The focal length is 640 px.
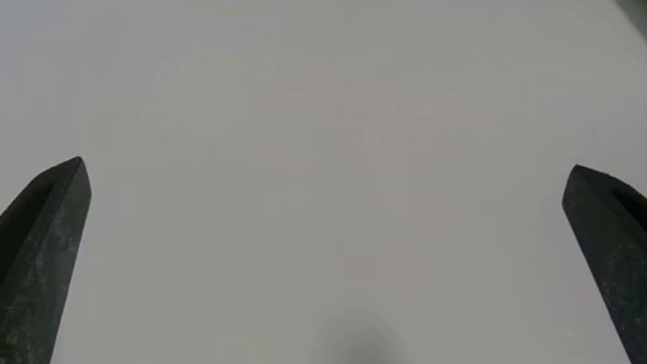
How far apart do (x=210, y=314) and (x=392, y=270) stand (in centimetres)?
6.2

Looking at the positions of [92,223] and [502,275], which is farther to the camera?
[92,223]

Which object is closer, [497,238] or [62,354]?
[62,354]

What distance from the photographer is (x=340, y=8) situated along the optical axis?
0.338 m

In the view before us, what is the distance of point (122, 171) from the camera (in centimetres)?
25.6

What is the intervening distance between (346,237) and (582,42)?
0.516 feet

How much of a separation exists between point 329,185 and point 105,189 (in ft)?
0.292

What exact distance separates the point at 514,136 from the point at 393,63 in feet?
0.228

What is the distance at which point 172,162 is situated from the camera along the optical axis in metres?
0.258

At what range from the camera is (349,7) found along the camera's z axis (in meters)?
0.337

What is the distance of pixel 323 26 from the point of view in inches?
12.83

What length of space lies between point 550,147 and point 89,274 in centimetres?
17.8

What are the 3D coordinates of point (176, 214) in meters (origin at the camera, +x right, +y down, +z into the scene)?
(-0.055, 0.012, 0.237)

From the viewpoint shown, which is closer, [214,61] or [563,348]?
[563,348]

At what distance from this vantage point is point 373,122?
0.269 m

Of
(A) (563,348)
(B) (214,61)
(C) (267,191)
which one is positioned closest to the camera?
(A) (563,348)

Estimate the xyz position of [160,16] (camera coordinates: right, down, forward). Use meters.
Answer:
(-0.088, -0.089, 0.343)

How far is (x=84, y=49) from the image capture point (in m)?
0.325

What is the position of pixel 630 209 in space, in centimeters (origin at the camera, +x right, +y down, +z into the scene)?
(5.1, 0.5, 11.0)

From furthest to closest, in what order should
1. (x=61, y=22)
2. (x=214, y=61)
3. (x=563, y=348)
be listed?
1. (x=61, y=22)
2. (x=214, y=61)
3. (x=563, y=348)

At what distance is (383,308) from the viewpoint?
0.667 ft

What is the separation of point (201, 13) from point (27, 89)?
9.8 cm

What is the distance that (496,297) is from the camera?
204 mm
